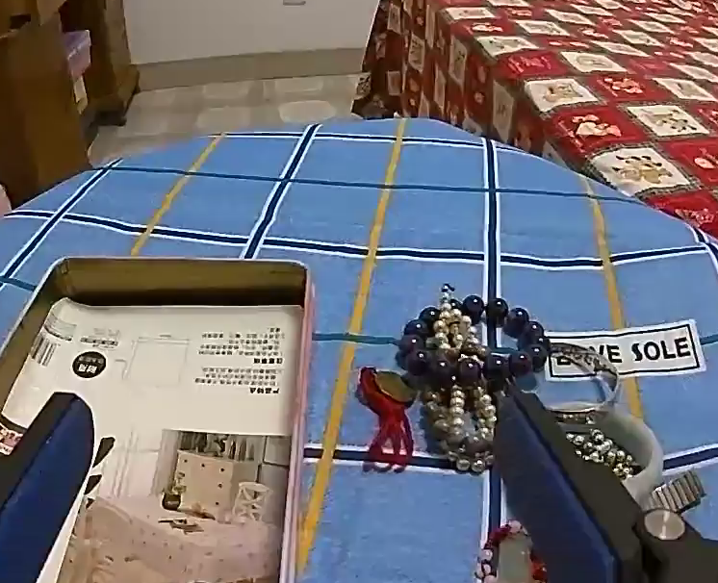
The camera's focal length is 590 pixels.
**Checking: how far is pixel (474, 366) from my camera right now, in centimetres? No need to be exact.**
approx. 29 cm

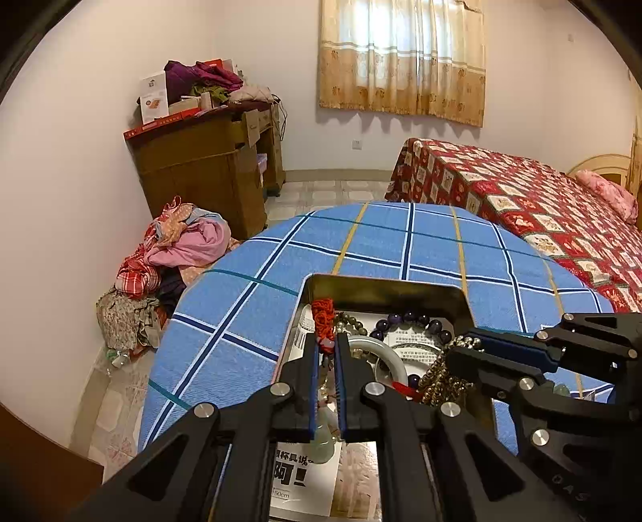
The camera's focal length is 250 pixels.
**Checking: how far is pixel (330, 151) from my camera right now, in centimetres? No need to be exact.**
approx. 200 cm

